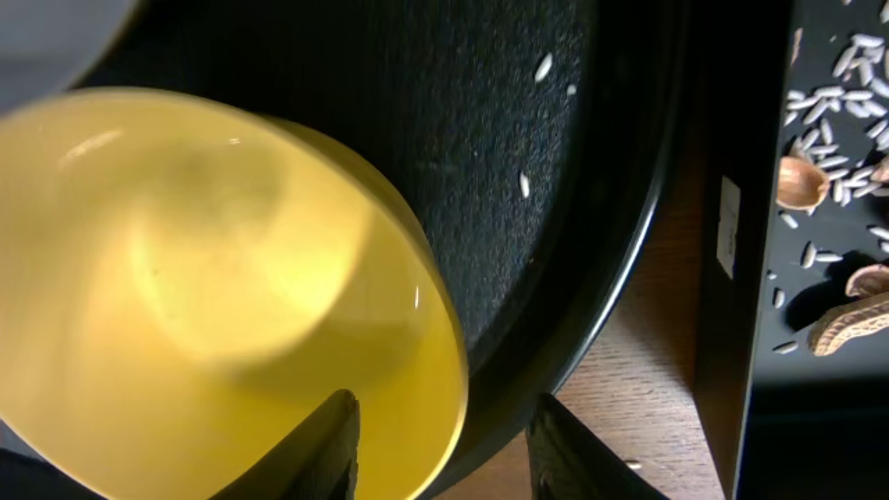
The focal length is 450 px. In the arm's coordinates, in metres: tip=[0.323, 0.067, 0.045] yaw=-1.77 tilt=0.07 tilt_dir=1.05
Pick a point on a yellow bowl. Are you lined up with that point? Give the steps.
Yellow bowl: pixel (224, 289)
Going straight down, the gripper lands at: (442, 383)
Offset right in the picture ≈ -0.072 m
Offset up in the picture ≈ 0.001 m
Picture right, in the arm's axes = (cos(yaw), sin(yaw)) = (cos(-1.77), sin(-1.77)) = (-0.198, -0.980)
Picture up, in the arm's axes = (-sin(yaw), cos(yaw)) = (0.980, -0.198)
Move = offset right * picture right + offset up * picture up = -0.072 * (-0.198, -0.980) + 0.001 * (0.980, -0.198) = (0.015, 0.070) m
Goal = tip + move = (0.323, 0.067) + (0.015, 0.070) = (0.338, 0.137) m
Length of the move = sqrt(0.015^2 + 0.070^2) = 0.072 m
Lined up (within 0.02 m)? 0.072 >= 0.02, so no
